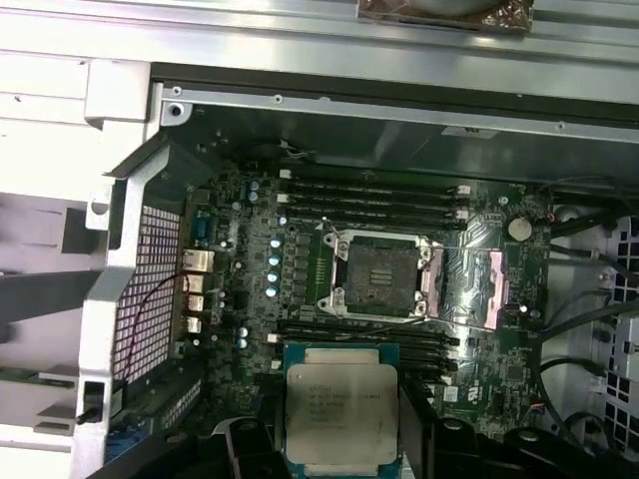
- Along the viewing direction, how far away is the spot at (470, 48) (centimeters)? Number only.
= 36.5
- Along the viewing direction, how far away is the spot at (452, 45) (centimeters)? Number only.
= 36.6
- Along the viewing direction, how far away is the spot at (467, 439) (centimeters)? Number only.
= 10.5
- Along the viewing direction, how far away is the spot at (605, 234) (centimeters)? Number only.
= 35.4
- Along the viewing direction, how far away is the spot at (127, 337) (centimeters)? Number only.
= 22.1
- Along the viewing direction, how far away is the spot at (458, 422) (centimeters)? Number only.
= 11.3
